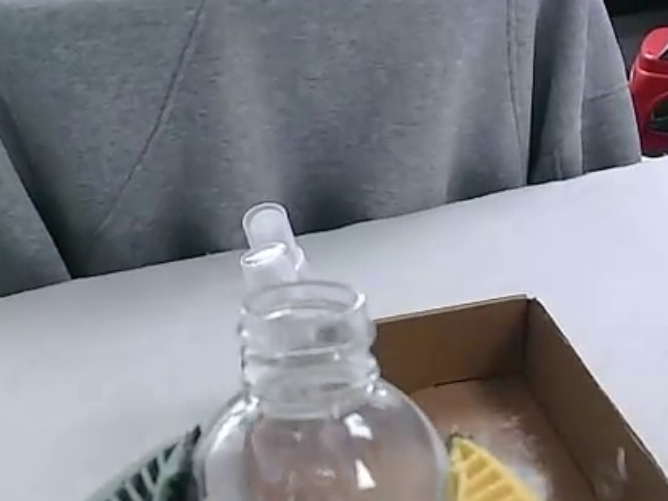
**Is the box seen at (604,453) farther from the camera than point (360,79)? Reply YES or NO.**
NO

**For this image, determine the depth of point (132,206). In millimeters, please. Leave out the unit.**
543

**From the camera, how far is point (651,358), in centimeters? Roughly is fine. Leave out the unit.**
41

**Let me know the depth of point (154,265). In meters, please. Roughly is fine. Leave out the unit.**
0.57

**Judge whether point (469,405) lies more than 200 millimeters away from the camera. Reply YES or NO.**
YES

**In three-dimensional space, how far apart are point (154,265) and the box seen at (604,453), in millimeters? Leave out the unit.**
364

